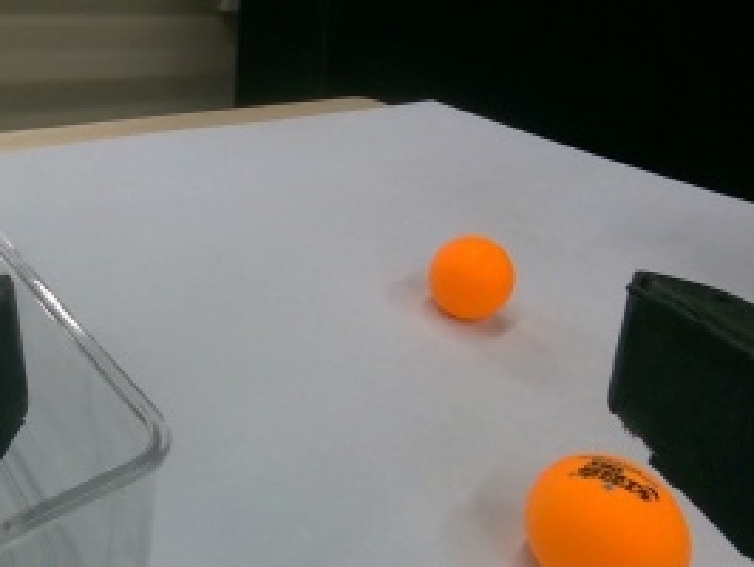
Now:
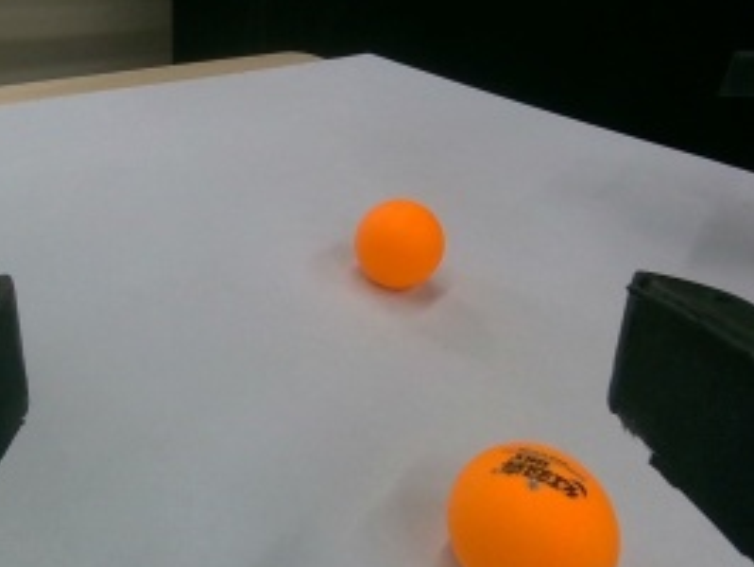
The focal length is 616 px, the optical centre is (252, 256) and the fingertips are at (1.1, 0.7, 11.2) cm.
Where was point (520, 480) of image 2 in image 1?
[595, 482]
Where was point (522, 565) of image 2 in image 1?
[598, 560]
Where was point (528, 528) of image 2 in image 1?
[604, 527]
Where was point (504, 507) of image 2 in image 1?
[580, 507]
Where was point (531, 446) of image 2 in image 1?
[605, 456]
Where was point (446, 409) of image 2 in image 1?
[519, 428]
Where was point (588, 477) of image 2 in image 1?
[659, 484]
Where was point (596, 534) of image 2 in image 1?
[668, 535]
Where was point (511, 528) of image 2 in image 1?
[588, 525]
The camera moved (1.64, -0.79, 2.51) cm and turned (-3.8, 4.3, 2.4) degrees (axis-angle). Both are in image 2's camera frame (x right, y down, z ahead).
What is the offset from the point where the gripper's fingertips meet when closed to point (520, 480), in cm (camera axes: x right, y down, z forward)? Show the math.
Match in image 1: (595, 482)
Lens distortion: small
With the camera's turn undone = (595, 482) rotated by (3.8, -4.3, -2.4) degrees = (538, 417)
Shift in y = 417 - 480 = -63 px
Pixels from centre = 417 - 256 = 161 px
Depth = (focal length * move down - pixels from centre * move ahead) / shift = (616 * (-0.79) - 161 * 2.51) / (-63) = (-486.64 - 404.11) / (-63) = -890.75 / (-63) = 14.1 cm
Right of the camera = (x - centre x) * depth / focal length = (520 - 252) * 14.1 / 616 = 6.1 cm
Down from the camera = (y - centre y) * depth / focal length = (480 - 256) * 14.1 / 616 = 5.1 cm
Offset = (right, down, depth) - fingertips = (6.1, 5.1, 14.1) - (1.1, 0.7, 11.2) = (5.0, 4.4, 2.9) cm
Would the fingertips close on that exact spot? no
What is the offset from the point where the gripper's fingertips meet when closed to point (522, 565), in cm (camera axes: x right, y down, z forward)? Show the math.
Match in image 1: (598, 560)
Lens distortion: small
With the camera's turn undone = (598, 560) rotated by (3.8, -4.3, -2.4) degrees = (541, 488)
Shift in y = 488 - 565 = -77 px
Pixels from centre = 488 - 256 = 232 px
Depth = (focal length * move down - pixels from centre * move ahead) / shift = (616 * (-0.79) - 232 * 2.51) / (-77) = (-486.64 - 582.32) / (-77) = -1068.96 / (-77) = 13.9 cm
Right of the camera = (x - centre x) * depth / focal length = (522 - 252) * 13.9 / 616 = 6.1 cm
Down from the camera = (y - centre y) * depth / focal length = (565 - 256) * 13.9 / 616 = 7.0 cm
Offset = (right, down, depth) - fingertips = (6.1, 7.0, 13.9) - (1.1, 0.7, 11.2) = (5.0, 6.3, 2.7) cm
Would the fingertips close on that exact spot? no
